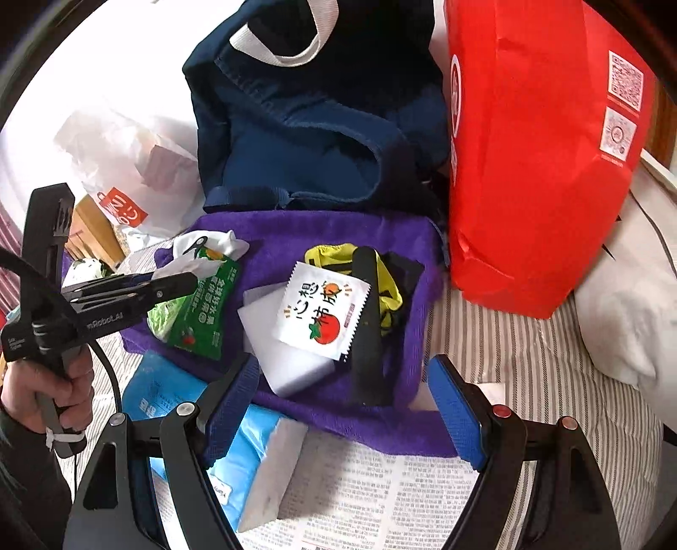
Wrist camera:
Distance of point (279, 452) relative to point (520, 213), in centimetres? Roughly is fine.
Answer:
roughly 21cm
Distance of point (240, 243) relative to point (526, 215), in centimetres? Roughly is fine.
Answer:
roughly 30cm
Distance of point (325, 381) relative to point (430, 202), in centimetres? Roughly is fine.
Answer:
roughly 21cm
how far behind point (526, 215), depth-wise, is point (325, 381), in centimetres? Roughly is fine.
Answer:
roughly 7cm
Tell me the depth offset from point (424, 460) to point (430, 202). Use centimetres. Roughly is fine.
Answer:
roughly 11cm
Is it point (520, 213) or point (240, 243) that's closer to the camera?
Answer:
point (520, 213)
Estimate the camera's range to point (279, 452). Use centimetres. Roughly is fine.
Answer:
roughly 14cm
